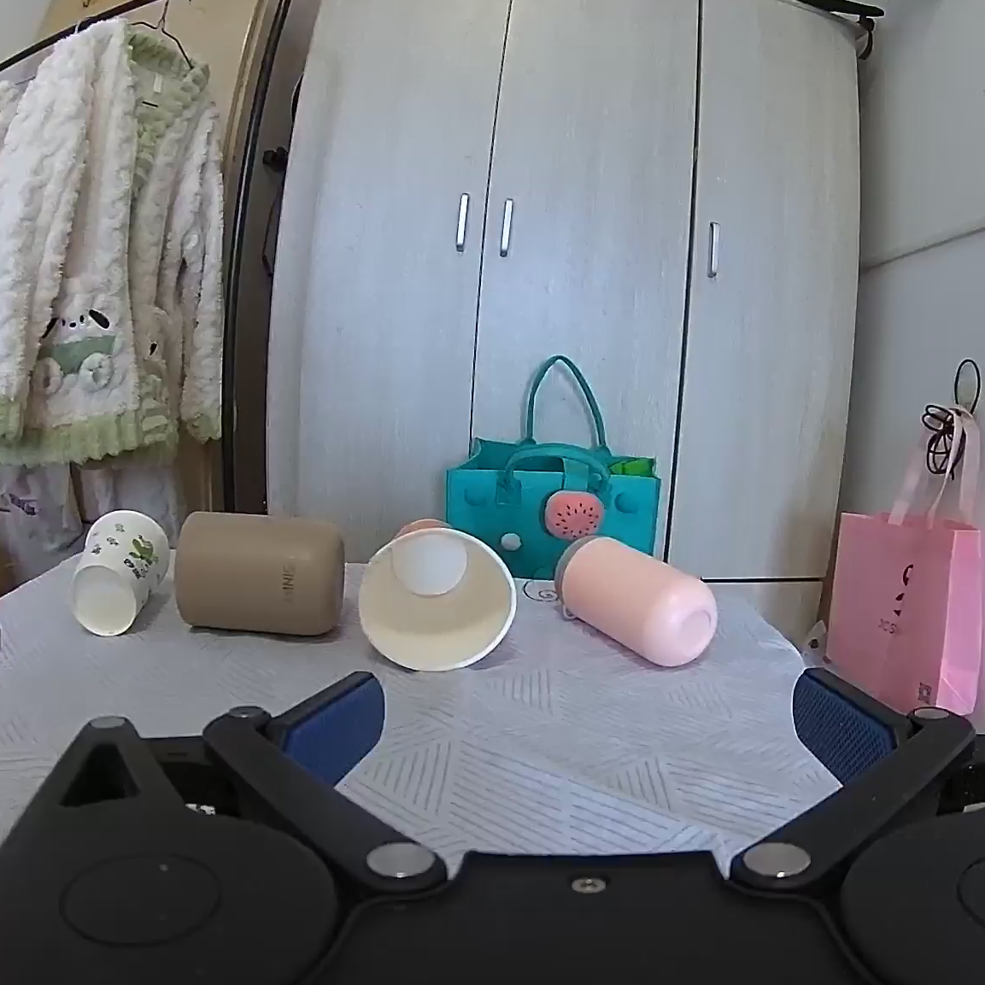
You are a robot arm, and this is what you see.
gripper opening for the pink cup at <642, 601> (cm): 6
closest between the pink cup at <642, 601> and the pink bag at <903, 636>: pink cup
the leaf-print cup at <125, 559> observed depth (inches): 13
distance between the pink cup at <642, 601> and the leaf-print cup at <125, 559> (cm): 33
